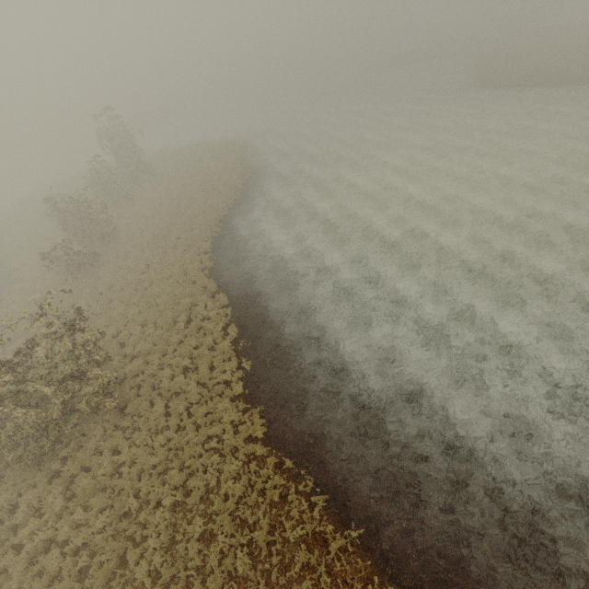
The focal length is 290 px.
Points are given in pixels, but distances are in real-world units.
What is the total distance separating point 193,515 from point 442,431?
9.11m

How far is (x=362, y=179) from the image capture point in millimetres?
26766

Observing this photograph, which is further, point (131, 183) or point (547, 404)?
point (131, 183)

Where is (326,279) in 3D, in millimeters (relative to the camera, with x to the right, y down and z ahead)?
(1902, -910, 17641)

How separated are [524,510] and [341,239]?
1590 cm

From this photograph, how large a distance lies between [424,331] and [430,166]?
1937cm

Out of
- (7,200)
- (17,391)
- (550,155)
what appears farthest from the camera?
(7,200)

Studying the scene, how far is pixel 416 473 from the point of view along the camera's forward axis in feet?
32.1

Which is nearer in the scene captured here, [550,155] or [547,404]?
[547,404]

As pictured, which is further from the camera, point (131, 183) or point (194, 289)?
point (131, 183)

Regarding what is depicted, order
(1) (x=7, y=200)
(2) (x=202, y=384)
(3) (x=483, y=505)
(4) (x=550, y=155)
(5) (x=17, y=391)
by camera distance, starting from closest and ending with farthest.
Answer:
(3) (x=483, y=505)
(5) (x=17, y=391)
(2) (x=202, y=384)
(4) (x=550, y=155)
(1) (x=7, y=200)

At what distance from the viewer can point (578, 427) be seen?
9961 mm

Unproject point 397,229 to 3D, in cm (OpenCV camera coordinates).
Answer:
(706, -446, 2025)

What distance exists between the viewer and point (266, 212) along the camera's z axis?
82.6 ft

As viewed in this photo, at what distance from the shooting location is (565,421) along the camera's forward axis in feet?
33.4

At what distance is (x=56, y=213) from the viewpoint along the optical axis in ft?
75.0

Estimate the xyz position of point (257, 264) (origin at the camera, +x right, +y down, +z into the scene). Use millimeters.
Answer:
(-2515, -2019, 19875)

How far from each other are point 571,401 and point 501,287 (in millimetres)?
6107
